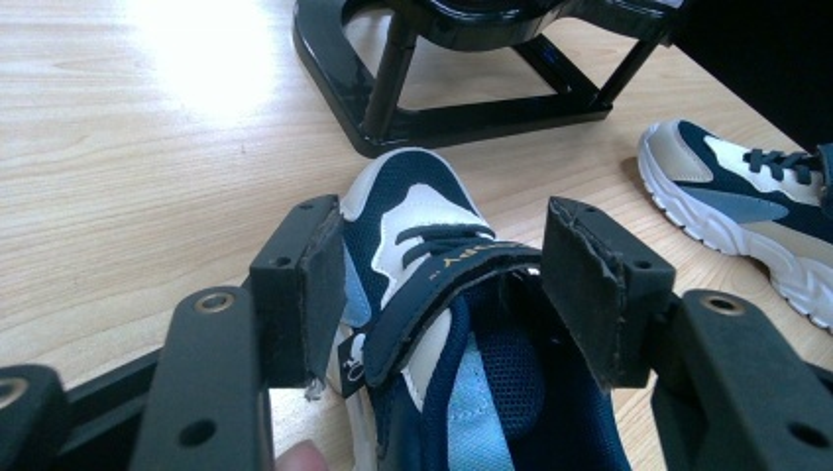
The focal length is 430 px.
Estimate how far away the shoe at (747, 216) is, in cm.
30.7
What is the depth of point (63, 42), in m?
0.26
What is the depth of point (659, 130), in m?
0.34
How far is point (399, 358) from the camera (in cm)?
12.4
